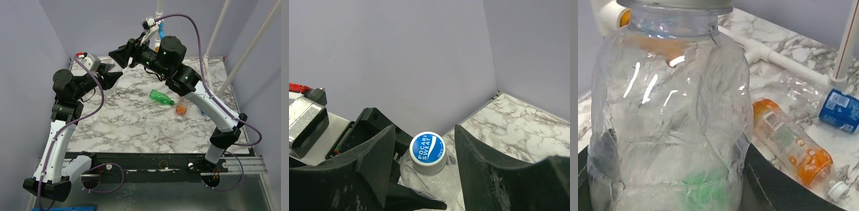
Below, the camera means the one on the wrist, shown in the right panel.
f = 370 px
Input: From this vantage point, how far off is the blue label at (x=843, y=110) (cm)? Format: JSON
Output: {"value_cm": 68.7}
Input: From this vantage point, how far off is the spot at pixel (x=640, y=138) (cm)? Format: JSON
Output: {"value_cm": 9.0}
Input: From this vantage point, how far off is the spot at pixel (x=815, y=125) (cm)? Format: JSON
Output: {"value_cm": 72.9}
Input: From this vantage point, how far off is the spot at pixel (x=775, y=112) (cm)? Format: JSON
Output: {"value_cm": 67.1}
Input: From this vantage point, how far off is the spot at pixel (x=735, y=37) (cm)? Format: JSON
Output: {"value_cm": 89.4}
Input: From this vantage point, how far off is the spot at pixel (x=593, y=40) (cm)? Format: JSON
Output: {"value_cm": 74.4}
